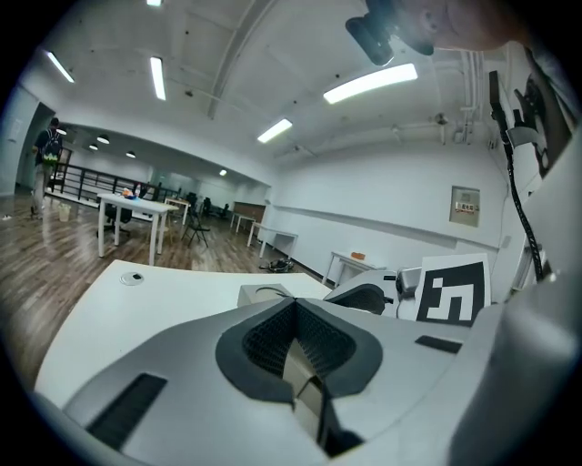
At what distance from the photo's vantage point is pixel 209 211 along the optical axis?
5.231 m

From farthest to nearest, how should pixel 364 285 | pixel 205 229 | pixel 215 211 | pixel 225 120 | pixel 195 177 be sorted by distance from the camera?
pixel 215 211
pixel 195 177
pixel 225 120
pixel 205 229
pixel 364 285

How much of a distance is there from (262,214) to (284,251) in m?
1.843

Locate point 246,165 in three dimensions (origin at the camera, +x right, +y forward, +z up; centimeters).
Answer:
(-143.4, 391.2, 205.2)

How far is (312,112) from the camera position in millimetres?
2257

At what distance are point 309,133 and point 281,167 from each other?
1900 mm

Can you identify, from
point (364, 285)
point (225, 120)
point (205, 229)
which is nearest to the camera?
point (364, 285)

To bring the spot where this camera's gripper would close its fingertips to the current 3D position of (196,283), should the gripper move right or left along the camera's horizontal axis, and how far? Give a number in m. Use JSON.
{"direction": "left", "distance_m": 0.280}

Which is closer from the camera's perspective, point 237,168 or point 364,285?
point 364,285

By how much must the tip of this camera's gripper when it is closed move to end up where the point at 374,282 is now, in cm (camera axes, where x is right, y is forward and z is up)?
(9.2, 4.1, -1.0)

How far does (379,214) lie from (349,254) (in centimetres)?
87.6

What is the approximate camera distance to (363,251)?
7.608 feet

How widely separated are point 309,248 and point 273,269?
1131 millimetres

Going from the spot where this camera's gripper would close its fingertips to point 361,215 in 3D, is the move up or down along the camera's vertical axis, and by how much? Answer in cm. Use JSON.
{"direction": "up", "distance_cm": 35.3}

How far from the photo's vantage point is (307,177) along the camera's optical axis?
3.616 m

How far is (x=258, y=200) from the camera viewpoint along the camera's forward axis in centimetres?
523.4

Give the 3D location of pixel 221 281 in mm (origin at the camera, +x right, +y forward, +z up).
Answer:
(-225, 390, -158)

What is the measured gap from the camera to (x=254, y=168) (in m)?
4.087

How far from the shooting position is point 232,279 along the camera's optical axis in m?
0.426

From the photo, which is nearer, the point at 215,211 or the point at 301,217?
the point at 301,217

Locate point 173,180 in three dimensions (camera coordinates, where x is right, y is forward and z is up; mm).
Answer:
(-4446, 3983, 1882)

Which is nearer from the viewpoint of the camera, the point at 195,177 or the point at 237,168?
the point at 237,168

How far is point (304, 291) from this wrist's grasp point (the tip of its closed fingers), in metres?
0.440

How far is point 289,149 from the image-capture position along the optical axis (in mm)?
3786

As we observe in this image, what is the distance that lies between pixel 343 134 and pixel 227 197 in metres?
4.987

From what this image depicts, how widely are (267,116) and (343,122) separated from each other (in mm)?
1742

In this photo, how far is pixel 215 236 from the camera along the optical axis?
11.841 feet
